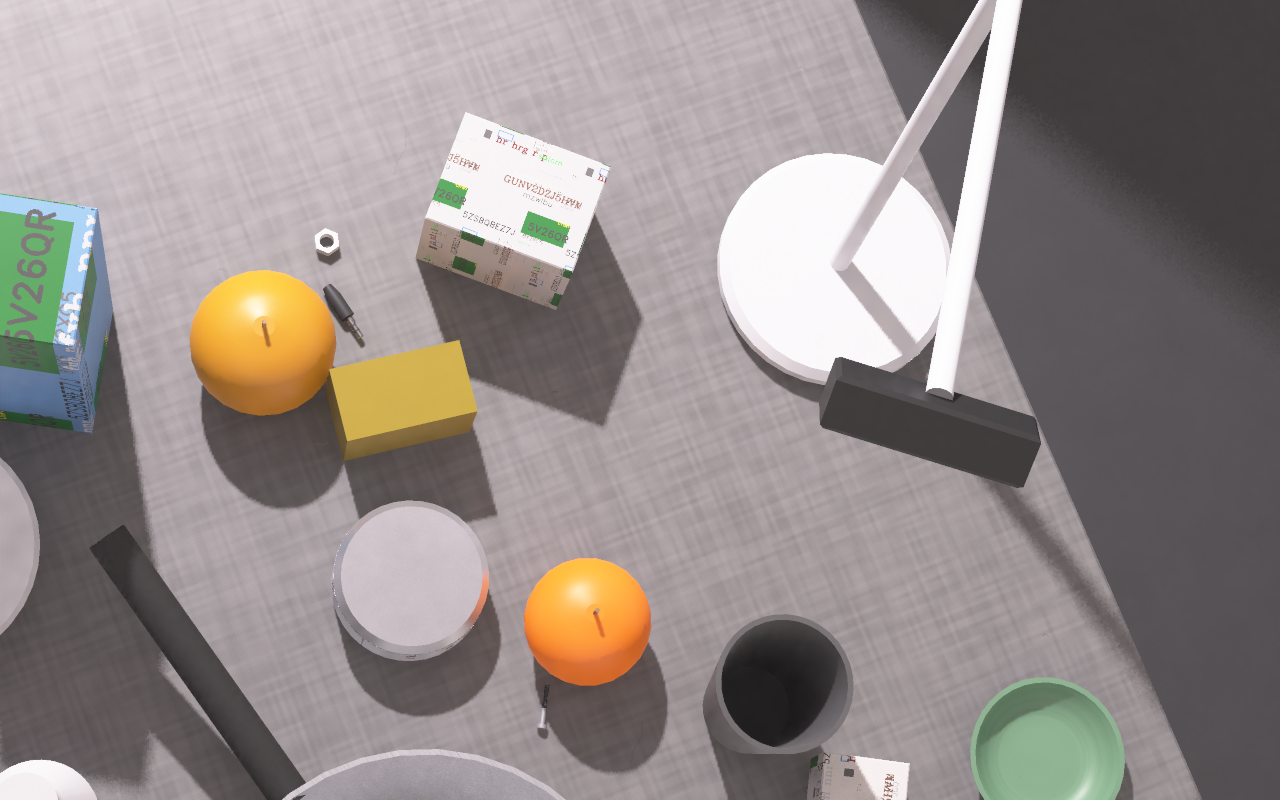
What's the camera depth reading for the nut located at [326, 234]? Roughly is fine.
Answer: 1.6 meters
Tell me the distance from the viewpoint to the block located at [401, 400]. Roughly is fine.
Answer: 1.5 meters
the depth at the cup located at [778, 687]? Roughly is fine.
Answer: 1.6 meters
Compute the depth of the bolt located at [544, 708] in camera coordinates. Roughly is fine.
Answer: 1.5 meters
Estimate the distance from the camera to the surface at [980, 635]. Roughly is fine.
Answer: 1.6 meters
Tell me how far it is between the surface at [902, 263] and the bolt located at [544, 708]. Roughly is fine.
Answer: 0.3 meters
